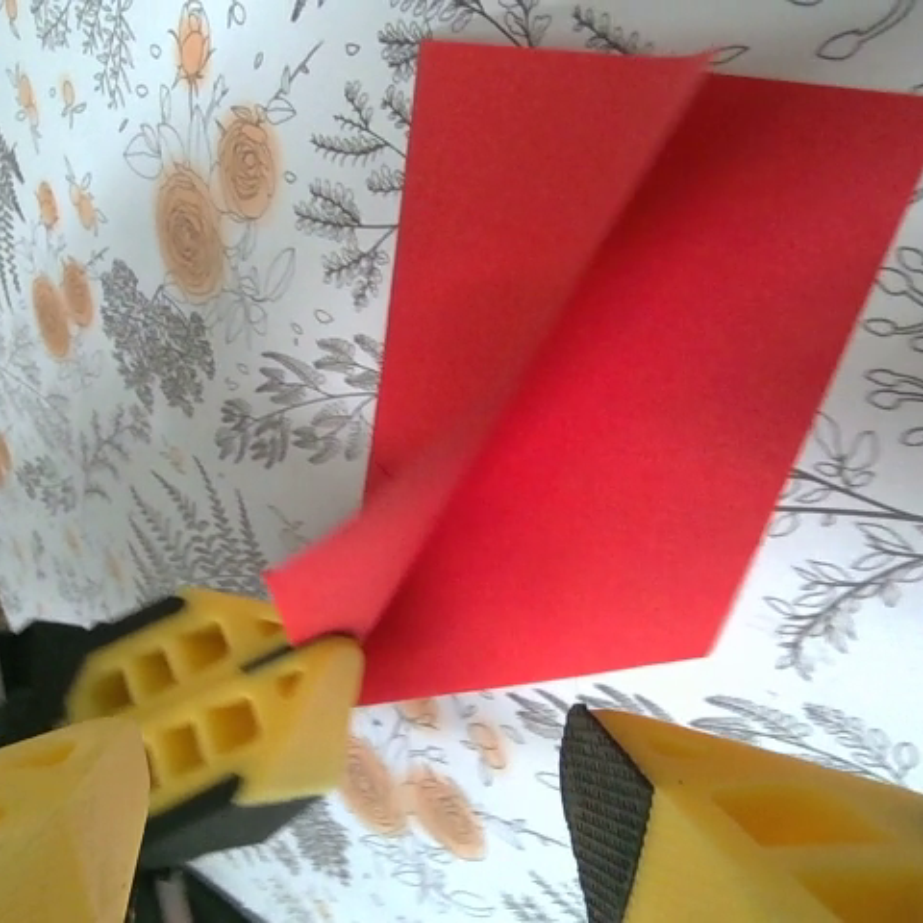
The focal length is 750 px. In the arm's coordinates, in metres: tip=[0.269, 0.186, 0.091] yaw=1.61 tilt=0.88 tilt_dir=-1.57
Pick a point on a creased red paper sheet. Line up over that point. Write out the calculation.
Creased red paper sheet: at (581, 533)
Going straight down, the gripper lands at: (682, 538)
Gap right in the image ≈ -0.020 m
Gap up in the image ≈ -0.006 m
Image right, in the arm's axes = (cos(yaw), sin(yaw)) = (cos(1.61), sin(1.61)) = (-0.039, 0.999)
Image up, in the arm's axes = (-sin(yaw), cos(yaw)) = (-0.999, -0.039)
Move = gap right * image right + gap up * image up = -0.020 * (-0.039, 0.999) + (-0.006) * (-0.999, -0.039) = (0.007, -0.020) m
Target = tip + move = (0.269, 0.186) + (0.007, -0.020) = (0.276, 0.166) m
Length of the move = sqrt(0.007^2 + (-0.020)^2) = 0.021 m
Lined up to begin with (within 0.02 m)? 0.021 >= 0.02, so no
